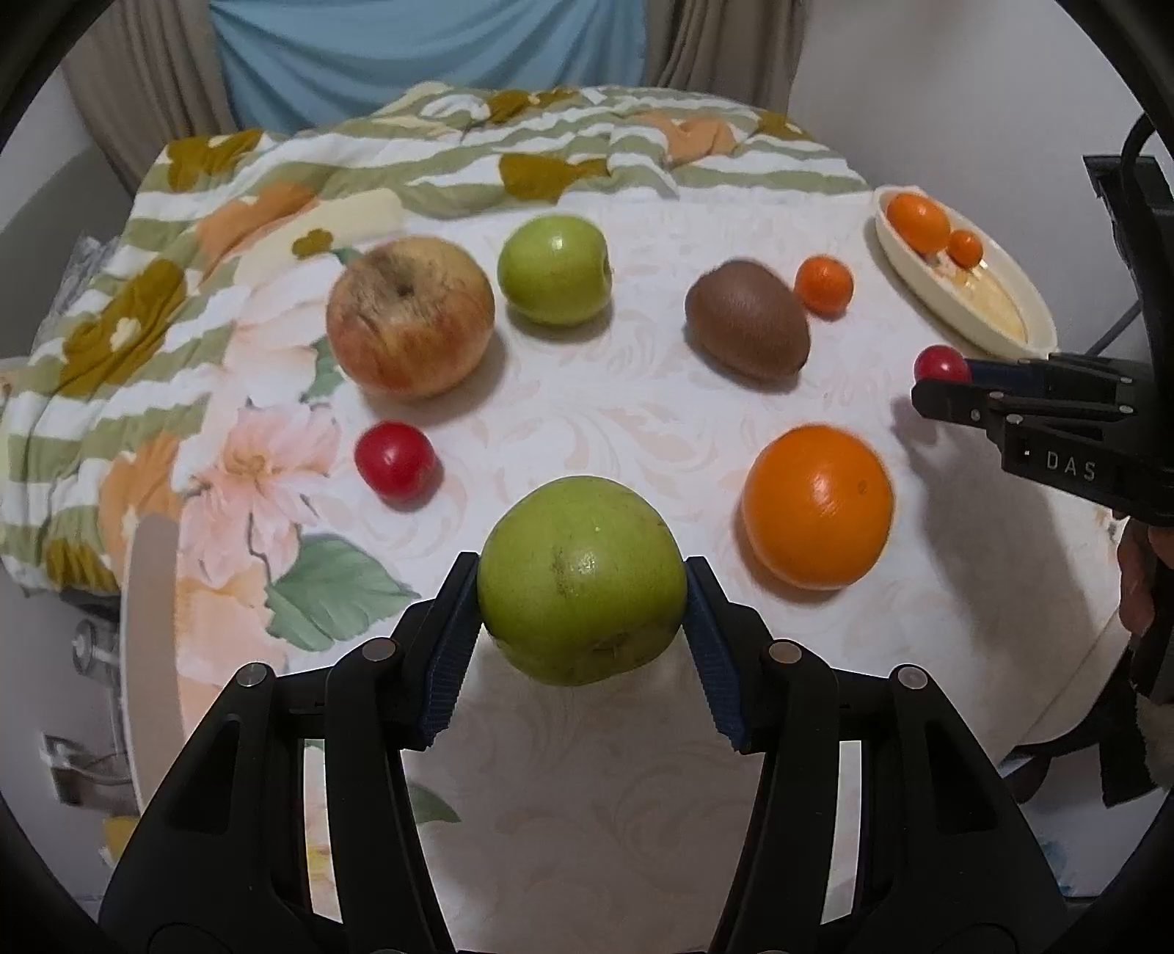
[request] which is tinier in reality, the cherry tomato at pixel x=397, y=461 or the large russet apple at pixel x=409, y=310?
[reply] cherry tomato
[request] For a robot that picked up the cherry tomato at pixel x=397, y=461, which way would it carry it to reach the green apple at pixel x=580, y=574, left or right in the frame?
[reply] right
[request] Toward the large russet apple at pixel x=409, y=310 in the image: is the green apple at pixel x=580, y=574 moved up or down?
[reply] up
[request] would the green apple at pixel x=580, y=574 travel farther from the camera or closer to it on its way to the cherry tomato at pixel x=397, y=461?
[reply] farther
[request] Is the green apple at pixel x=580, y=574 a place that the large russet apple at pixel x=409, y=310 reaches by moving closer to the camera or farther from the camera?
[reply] closer
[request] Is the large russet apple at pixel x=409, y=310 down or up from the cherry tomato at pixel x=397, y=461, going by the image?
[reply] up
